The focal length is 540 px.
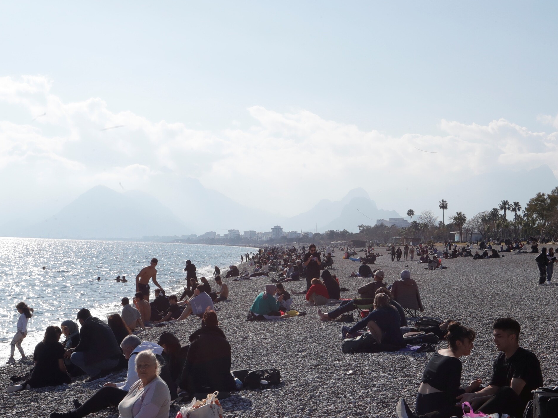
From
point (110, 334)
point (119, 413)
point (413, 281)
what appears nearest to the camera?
point (119, 413)

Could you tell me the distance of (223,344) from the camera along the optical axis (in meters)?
7.81

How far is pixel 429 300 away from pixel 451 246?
6052 cm

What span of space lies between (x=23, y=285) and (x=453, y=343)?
52.0m

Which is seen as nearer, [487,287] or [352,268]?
[487,287]

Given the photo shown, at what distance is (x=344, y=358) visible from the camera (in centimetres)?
996

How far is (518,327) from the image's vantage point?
491 centimetres

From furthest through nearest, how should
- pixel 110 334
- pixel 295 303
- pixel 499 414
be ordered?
pixel 295 303
pixel 110 334
pixel 499 414

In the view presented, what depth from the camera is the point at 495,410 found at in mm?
5196

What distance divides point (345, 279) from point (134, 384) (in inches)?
1041

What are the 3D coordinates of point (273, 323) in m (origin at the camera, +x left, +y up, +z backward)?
(0.15, -3.33, -15.69)

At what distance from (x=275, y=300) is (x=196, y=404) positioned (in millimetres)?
10795

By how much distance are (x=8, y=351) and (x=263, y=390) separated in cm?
1349

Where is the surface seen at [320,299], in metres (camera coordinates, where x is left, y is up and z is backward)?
(-1.40, -3.01, -17.78)

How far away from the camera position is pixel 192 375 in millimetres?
7766

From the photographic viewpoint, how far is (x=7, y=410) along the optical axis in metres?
9.13

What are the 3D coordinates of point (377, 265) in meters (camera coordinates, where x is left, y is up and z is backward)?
(-8.99, -5.21, -48.96)

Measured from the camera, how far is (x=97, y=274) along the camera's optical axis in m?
64.6

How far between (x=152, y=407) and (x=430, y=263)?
37993mm

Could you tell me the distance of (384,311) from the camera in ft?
33.6

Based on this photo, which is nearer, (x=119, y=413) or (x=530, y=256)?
(x=119, y=413)

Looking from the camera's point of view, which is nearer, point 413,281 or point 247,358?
point 247,358

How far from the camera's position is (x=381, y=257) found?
71.1 meters
